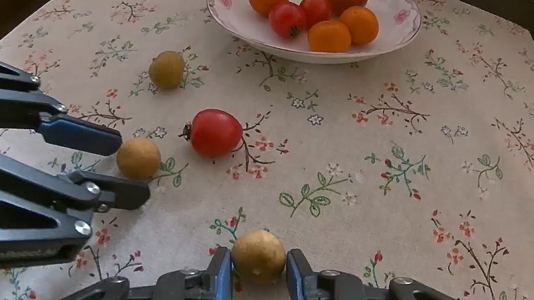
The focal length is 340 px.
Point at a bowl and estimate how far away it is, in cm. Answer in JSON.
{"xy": [403, 15], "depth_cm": 25.0}
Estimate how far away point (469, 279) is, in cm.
15.7
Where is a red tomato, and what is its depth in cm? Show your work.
Location: (215, 132)
Opposite edges: (191, 143), (237, 120)
Span in pixels = √((237 − 191)² + (143 − 120)²) = 51 px
Actual span ≈ 3.1 cm
Distance = focal length × actual span ÷ span in pixels = 340 × 3.1 ÷ 51 = 20.7 cm
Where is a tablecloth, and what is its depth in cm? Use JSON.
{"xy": [390, 145], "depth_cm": 20.7}
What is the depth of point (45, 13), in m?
0.319
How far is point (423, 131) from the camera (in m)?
0.212
